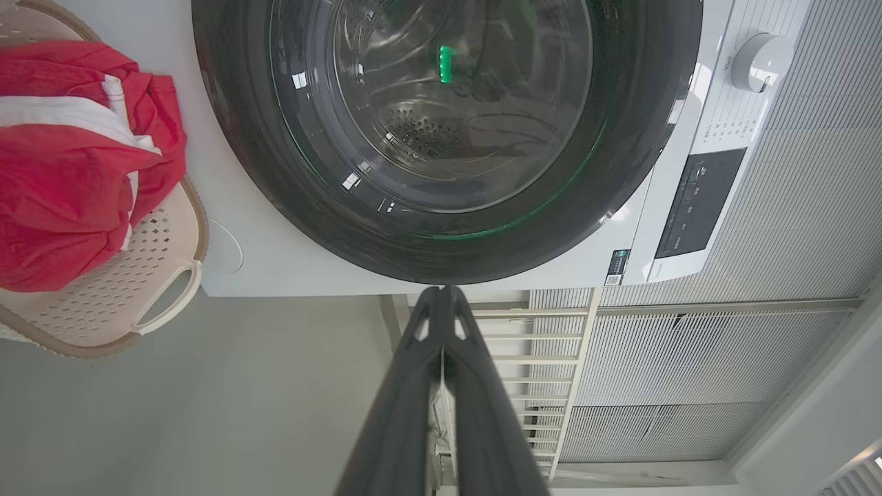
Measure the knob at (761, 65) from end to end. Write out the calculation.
True span ~ 5.5 cm
Edge pixels: (756, 91), (768, 33)
Apparent span = sqrt((768 - 756)**2 + (91 - 33)**2) = 59 px
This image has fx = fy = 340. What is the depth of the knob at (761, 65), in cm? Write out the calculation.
Distance from the camera = focal length * true span / apparent span = 340 * 5.5 / 59 = 31.7 cm
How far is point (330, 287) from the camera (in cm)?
52.9
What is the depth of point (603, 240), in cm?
46.3
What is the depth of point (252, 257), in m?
0.50
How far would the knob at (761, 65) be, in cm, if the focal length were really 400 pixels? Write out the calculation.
Distance from the camera = focal length * true span / apparent span = 400 * 5.5 / 59 = 37.3 cm
